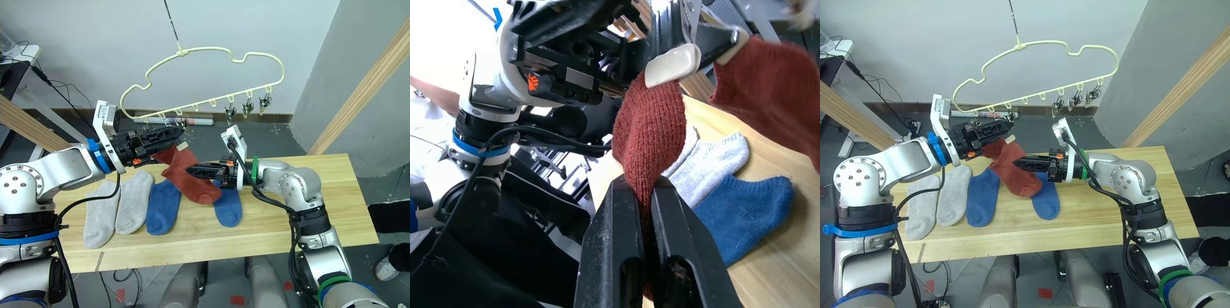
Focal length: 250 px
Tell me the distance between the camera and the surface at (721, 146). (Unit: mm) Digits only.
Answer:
353
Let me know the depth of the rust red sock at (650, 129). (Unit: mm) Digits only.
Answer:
82
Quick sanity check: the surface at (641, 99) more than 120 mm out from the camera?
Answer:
No.
